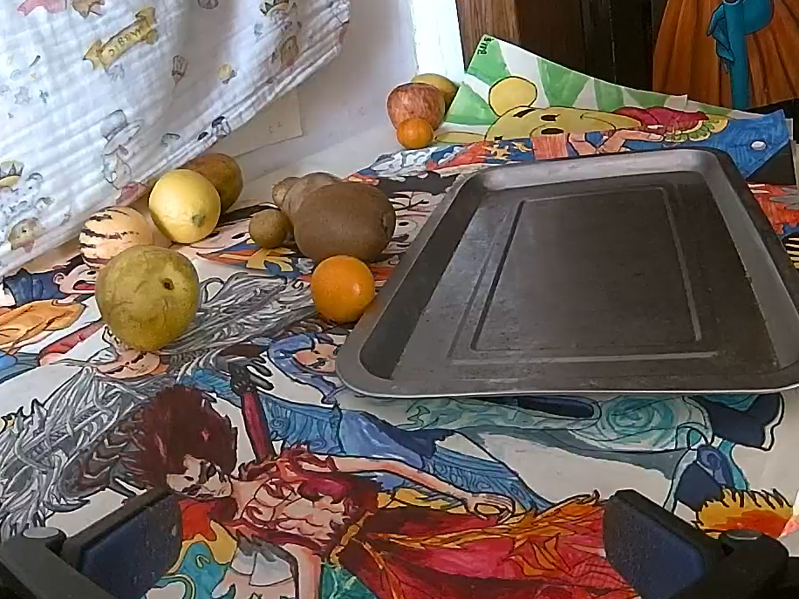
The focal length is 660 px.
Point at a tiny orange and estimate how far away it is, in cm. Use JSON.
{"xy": [413, 132], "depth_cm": 63.4}
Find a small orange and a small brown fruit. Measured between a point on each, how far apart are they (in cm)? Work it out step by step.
Small orange: pixel (342, 286), depth ≈ 32.2 cm
Small brown fruit: pixel (269, 225), depth ≈ 43.4 cm
Gap across the image ≈ 7.8 cm
Depth gap = 43.4 − 32.2 = 11.2 cm
Total distance = √(gap across the image² + depth gap²) = √(7.8² + 11.2²) = 13.6 cm
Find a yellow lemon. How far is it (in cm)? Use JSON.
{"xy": [183, 206], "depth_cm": 45.6}
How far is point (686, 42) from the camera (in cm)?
93.4
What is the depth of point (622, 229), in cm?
37.2
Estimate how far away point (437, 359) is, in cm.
28.9
